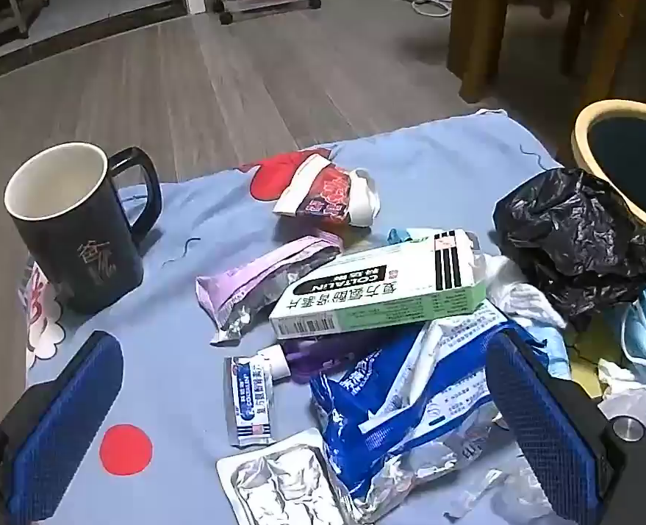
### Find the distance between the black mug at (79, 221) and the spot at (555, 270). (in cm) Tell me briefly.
Looks like 31 cm.

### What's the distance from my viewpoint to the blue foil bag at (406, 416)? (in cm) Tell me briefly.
24 cm from the camera.

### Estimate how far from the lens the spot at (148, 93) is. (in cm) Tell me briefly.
103 cm, roughly.

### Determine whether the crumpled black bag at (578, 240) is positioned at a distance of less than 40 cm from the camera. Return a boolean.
true

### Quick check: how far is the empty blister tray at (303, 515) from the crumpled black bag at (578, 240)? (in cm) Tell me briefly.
Approximately 25 cm.

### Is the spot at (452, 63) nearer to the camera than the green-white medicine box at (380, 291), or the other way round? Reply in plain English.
The green-white medicine box at (380, 291), by the look of it.

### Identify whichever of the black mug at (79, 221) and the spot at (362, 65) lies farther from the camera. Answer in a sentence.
It's the spot at (362, 65).

